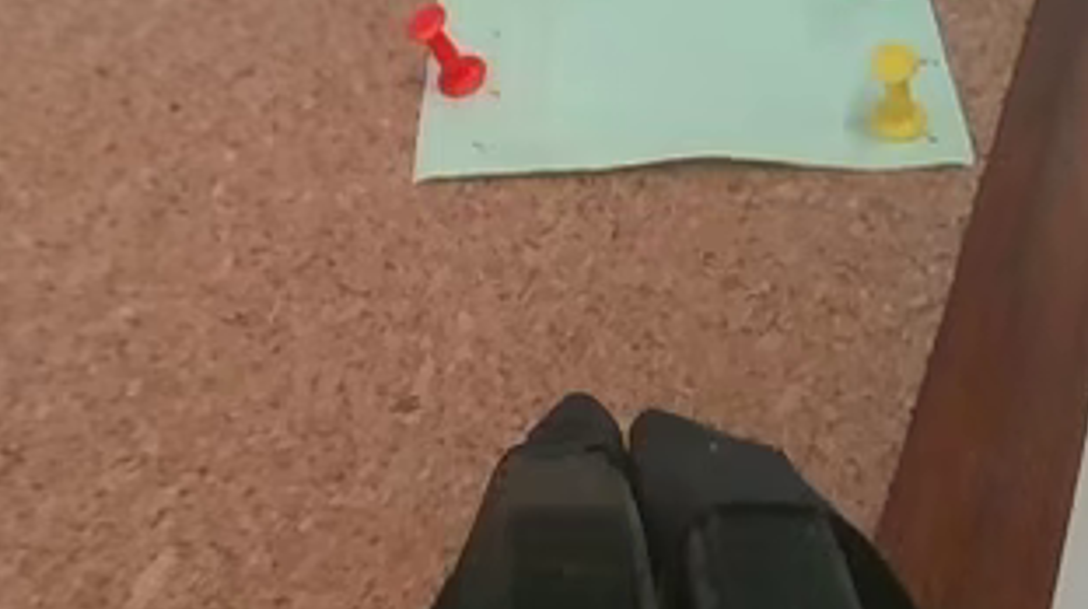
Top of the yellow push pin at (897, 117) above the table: 20 mm.
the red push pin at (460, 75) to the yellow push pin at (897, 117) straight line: 61 mm.
